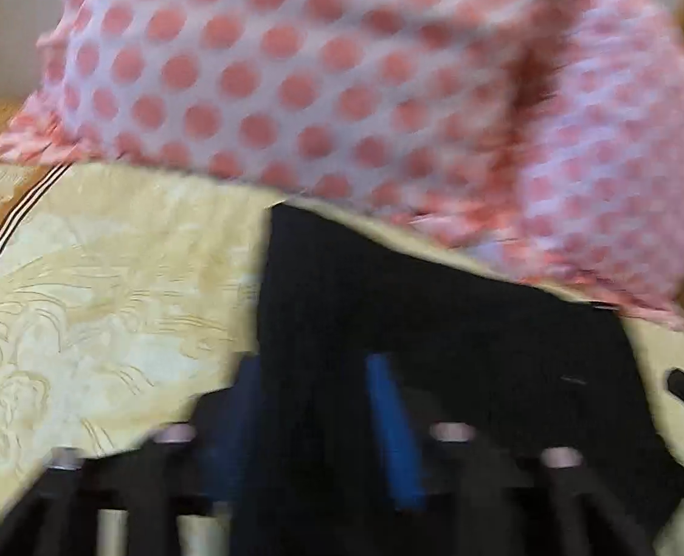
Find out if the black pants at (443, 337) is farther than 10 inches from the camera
no
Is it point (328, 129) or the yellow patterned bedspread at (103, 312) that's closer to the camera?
yellow patterned bedspread at (103, 312)
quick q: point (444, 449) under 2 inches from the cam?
no
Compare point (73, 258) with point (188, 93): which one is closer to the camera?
point (73, 258)
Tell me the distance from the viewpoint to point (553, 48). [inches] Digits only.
12.3
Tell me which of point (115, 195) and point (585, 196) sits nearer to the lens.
point (115, 195)
